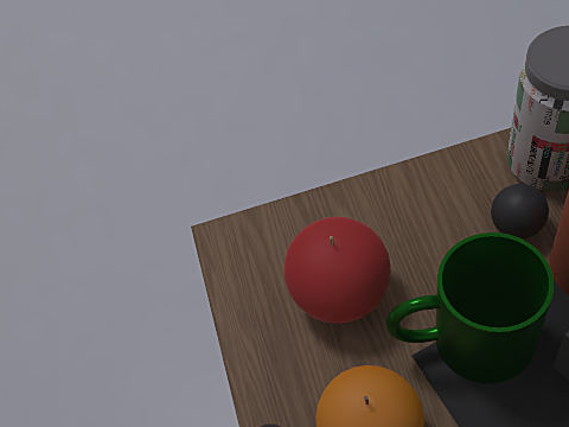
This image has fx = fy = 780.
- farther of the ball at 519,210 and the spot at 142,401: the spot at 142,401
- camera-to-mug at 484,297 distance: 60.5 centimeters
- the spot at 274,89 distance to camera: 169.2 centimeters
